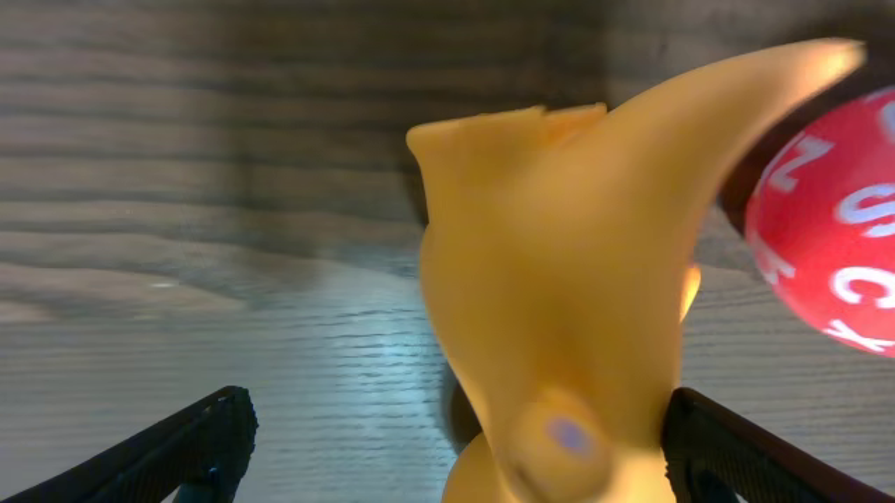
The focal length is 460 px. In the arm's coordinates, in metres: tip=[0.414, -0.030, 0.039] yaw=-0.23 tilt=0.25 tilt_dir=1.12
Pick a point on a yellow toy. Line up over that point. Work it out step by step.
Yellow toy: at (561, 358)
Where the gripper would land: (439, 326)
Offset right in the image ≈ 0.022 m
Offset up in the image ≈ 0.015 m, ignoring height (the point only appears below the landing spot because of the viewpoint)
Image right, in the arm's axes = (cos(yaw), sin(yaw)) = (cos(-0.23), sin(-0.23)) = (0.974, -0.228)
Image up, in the arm's axes = (-sin(yaw), cos(yaw)) = (0.228, 0.974)
Move = offset right * image right + offset up * image up = 0.022 * (0.974, -0.228) + 0.015 * (0.228, 0.974) = (0.025, 0.010) m
Target = tip + move = (0.414, -0.030) + (0.025, 0.010) = (0.439, -0.020) m
Length of the move = sqrt(0.025^2 + 0.010^2) = 0.027 m
Already lined up (within 0.02 m)? 0.027 >= 0.02, so no
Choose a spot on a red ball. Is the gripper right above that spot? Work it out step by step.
Red ball: at (821, 203)
Where the gripper would land: (439, 326)
Offset right in the image ≈ 0.081 m
Offset up in the image ≈ 0.044 m
Image right, in the arm's axes = (cos(yaw), sin(yaw)) = (cos(-0.23), sin(-0.23)) = (0.974, -0.228)
Image up, in the arm's axes = (-sin(yaw), cos(yaw)) = (0.228, 0.974)
Move = offset right * image right + offset up * image up = 0.081 * (0.974, -0.228) + 0.044 * (0.228, 0.974) = (0.089, 0.024) m
Target = tip + move = (0.414, -0.030) + (0.089, 0.024) = (0.503, -0.006) m
Length of the move = sqrt(0.089^2 + 0.024^2) = 0.092 m
Lined up (within 0.02 m)? 0.092 >= 0.02, so no
